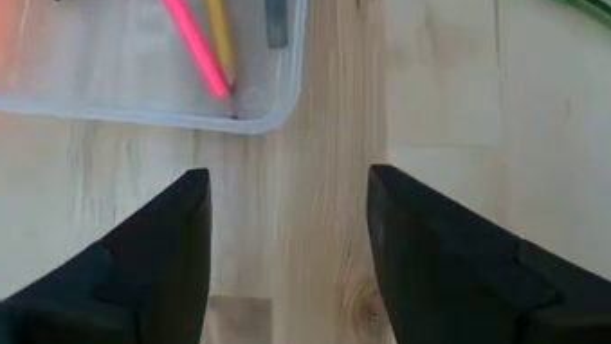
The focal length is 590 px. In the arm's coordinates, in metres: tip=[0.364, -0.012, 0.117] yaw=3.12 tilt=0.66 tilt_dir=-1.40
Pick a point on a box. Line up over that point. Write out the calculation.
Box: at (80, 58)
Where the gripper would land: (315, 235)
Offset right in the picture: about -0.098 m
Offset up in the picture: about 0.074 m
Picture right, in the arm's axes = (cos(yaw), sin(yaw)) = (cos(3.12), sin(3.12)) = (-1.000, 0.022)
Picture up, in the arm's axes = (-sin(yaw), cos(yaw)) = (-0.022, -1.000)
Move = offset right * picture right + offset up * picture up = -0.098 * (-1.000, 0.022) + 0.074 * (-0.022, -1.000) = (0.096, -0.076) m
New position = tip + move = (0.364, -0.012) + (0.096, -0.076) = (0.460, -0.088) m
Length of the move = sqrt(0.096^2 + (-0.076)^2) = 0.122 m
Lined up before the move (within 0.02 m)? 0.122 >= 0.02, so no
